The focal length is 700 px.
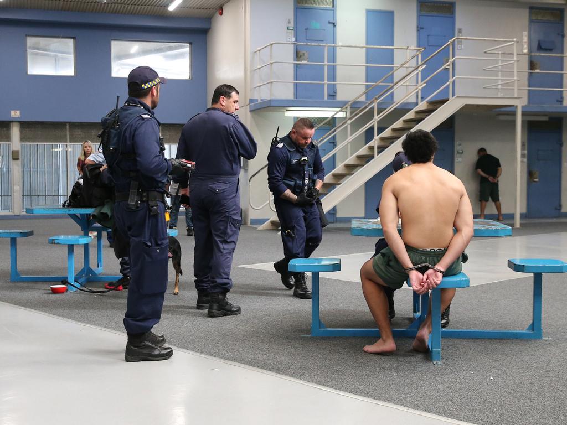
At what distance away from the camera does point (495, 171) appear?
1514 centimetres

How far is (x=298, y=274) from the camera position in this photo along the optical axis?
617cm

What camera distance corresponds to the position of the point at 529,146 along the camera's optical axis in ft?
53.2

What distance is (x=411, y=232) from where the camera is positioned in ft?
13.6

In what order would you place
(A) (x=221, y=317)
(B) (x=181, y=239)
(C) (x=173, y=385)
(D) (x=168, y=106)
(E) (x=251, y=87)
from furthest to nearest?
(D) (x=168, y=106), (E) (x=251, y=87), (B) (x=181, y=239), (A) (x=221, y=317), (C) (x=173, y=385)

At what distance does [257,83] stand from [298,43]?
1303 millimetres

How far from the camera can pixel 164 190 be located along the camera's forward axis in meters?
4.15

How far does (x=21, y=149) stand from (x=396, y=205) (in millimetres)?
14304

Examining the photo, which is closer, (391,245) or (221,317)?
(391,245)

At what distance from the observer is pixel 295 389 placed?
3.51m

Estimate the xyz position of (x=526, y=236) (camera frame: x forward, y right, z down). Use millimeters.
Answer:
(11945, 4167, 404)

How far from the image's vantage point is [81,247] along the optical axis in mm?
10164

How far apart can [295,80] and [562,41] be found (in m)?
6.50

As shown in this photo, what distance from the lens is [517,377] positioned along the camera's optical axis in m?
3.78

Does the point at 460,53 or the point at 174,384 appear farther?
the point at 460,53

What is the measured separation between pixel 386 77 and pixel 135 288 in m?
11.3

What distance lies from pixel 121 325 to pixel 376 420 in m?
2.49

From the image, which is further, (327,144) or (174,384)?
(327,144)

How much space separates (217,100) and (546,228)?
10.0m

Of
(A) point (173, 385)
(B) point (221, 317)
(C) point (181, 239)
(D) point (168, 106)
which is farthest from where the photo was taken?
(D) point (168, 106)

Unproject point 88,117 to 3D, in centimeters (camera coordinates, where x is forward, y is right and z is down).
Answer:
(1666, -467, -229)

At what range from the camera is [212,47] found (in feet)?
55.1

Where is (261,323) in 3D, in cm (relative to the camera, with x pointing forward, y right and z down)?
(512, -16, 82)
